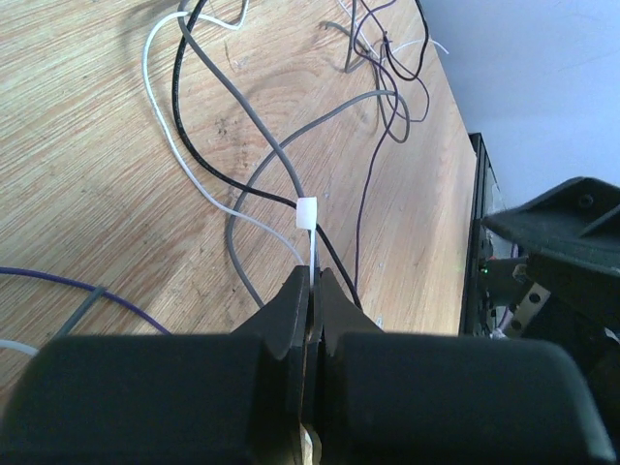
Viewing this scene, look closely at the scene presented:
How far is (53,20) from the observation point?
0.441ft

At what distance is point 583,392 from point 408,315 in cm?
31.4

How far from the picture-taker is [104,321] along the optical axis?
0.436 feet

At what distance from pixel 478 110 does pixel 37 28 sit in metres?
0.672

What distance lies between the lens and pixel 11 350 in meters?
0.111

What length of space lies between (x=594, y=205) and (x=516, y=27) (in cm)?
49.9

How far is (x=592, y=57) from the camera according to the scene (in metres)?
0.550

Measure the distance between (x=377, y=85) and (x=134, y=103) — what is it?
0.257 m

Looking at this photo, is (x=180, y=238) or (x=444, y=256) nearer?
(x=180, y=238)

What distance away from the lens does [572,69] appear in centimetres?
56.8

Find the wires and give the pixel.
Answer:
(267, 162)

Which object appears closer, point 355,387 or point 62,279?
point 355,387

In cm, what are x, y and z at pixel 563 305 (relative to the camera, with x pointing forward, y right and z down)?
(21.1, 14.2, 4.0)

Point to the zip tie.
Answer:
(307,214)

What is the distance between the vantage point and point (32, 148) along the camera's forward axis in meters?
0.123

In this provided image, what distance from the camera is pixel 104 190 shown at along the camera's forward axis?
14.0 centimetres

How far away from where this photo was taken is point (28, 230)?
11.9 centimetres

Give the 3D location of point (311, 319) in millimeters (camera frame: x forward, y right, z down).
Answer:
(97, 0, 22)

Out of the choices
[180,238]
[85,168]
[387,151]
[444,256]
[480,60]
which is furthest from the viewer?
[480,60]
